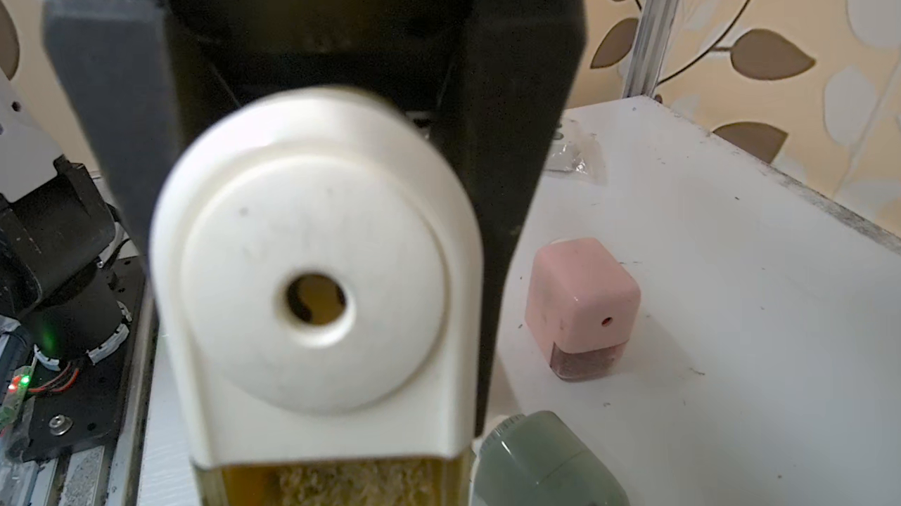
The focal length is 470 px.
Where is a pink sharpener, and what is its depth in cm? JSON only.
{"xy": [584, 303], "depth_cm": 31.6}
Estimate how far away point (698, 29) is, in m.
0.645
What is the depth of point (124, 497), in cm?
31.2
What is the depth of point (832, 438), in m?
0.315
